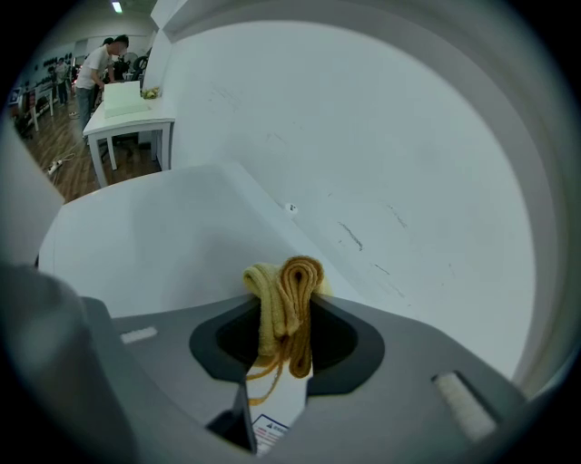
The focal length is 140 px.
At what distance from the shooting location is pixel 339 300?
8.9 centimetres

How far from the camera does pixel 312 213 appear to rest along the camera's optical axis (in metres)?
0.32

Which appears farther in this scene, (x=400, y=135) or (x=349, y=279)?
(x=349, y=279)

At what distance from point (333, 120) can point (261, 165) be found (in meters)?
0.21

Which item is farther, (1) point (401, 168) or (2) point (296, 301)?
(1) point (401, 168)

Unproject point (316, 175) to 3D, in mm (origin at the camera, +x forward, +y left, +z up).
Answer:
(279, -57, 115)

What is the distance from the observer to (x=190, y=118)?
471 millimetres

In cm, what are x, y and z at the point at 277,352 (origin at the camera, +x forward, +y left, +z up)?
(7.7, 0.9, -8.7)

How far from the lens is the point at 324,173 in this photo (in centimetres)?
26.8

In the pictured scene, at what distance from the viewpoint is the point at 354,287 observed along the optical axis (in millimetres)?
322

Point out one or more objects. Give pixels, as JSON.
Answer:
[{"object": "label", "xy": [267, 433]}]

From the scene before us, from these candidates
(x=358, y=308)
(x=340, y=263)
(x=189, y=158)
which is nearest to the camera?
(x=358, y=308)

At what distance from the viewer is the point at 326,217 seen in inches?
11.89

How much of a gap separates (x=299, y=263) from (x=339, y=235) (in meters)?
0.23

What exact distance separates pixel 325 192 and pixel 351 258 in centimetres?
16.4

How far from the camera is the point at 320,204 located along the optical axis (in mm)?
299

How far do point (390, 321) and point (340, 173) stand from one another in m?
0.26

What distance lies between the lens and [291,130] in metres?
0.27
